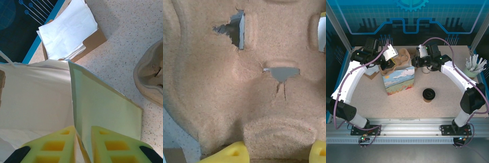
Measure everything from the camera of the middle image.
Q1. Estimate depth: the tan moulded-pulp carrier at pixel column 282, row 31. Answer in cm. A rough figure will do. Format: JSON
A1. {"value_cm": 11}

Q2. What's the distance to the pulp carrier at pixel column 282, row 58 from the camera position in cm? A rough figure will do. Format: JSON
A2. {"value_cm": 11}

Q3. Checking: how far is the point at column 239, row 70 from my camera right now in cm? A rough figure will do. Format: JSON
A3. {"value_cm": 11}

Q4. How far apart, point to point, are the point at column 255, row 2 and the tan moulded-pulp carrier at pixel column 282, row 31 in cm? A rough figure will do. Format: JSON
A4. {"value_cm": 2}

